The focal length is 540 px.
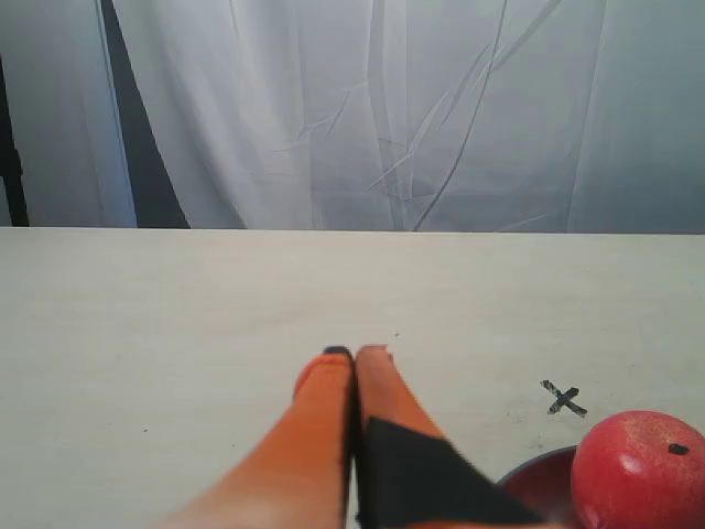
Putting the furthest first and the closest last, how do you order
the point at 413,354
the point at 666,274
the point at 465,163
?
the point at 465,163 > the point at 666,274 > the point at 413,354

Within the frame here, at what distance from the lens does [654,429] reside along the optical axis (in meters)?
0.30

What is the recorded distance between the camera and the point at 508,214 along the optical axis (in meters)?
0.87

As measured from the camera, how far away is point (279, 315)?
0.53 meters

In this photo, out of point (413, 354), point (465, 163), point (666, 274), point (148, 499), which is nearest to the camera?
point (148, 499)

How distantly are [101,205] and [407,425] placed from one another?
1.13 m

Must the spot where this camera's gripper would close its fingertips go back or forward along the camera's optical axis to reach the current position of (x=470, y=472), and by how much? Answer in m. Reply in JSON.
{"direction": "back", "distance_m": 0.048}

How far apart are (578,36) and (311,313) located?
1.785 feet

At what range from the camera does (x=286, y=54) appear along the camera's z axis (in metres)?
0.77

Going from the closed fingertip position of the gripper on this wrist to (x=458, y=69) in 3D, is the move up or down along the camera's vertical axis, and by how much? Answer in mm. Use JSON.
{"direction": "up", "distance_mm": 274}

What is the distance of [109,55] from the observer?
0.96 meters

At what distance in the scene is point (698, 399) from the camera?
0.44 m

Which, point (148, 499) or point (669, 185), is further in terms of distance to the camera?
point (669, 185)

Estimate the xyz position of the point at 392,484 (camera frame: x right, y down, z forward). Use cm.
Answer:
(0.5, 3.0, 6.8)

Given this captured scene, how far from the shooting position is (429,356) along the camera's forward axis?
483 mm

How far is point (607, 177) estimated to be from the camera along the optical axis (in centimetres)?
84.0

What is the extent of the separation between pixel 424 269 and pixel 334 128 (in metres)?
0.29

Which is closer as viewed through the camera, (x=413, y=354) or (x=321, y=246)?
(x=413, y=354)

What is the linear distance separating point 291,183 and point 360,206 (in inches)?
4.58

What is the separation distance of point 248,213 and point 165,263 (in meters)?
0.27

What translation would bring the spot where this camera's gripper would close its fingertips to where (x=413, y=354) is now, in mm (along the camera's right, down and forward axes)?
(55, 70, 364)

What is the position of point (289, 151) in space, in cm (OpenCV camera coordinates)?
(-9.4, -13.5, 82.8)

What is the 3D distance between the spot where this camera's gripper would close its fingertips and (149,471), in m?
0.30

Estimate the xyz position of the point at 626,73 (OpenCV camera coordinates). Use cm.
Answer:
(39.0, -23.6, 77.4)

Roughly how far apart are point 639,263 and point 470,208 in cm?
27.3

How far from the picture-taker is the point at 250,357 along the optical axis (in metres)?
0.47
